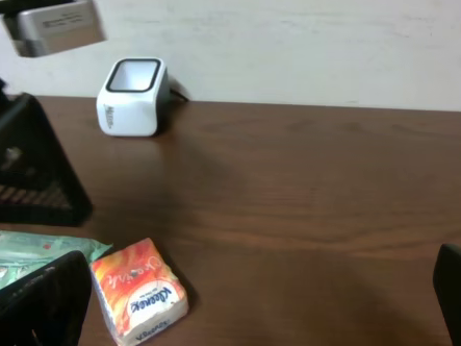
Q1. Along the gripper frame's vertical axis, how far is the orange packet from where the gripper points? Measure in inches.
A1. down 4.6 inches

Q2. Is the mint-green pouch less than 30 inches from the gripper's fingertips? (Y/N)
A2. Y

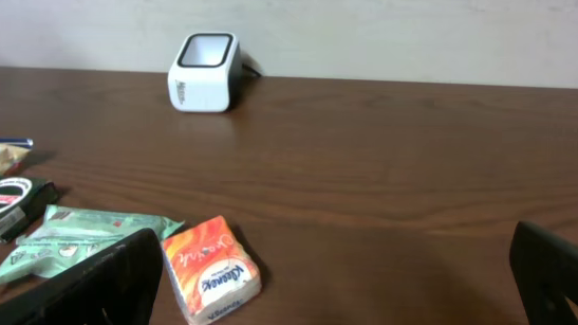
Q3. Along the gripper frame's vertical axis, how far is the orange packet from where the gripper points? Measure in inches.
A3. down 4.6 inches

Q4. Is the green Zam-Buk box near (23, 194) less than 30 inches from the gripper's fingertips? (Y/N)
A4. Y

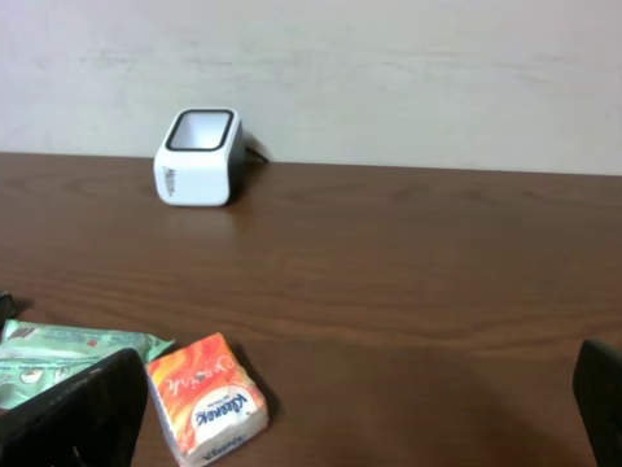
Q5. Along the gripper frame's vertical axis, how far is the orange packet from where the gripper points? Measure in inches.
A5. down 4.6 inches

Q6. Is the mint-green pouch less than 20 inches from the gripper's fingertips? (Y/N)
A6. Y

